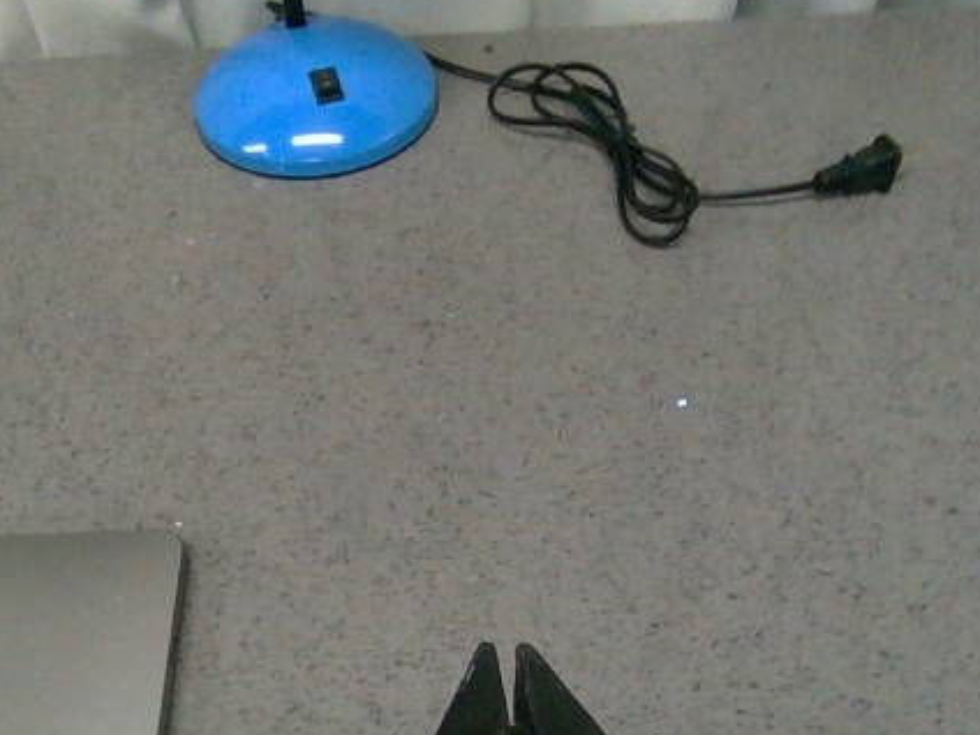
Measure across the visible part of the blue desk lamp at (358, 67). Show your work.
Real size ≈ 10.9 cm
Opposite edges: (261, 30), (434, 96)
Size in the image = √((434 - 261)² + (96 - 30)²) = 185 px
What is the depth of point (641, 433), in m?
0.376
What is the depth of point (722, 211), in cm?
45.7
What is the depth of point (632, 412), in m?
0.383
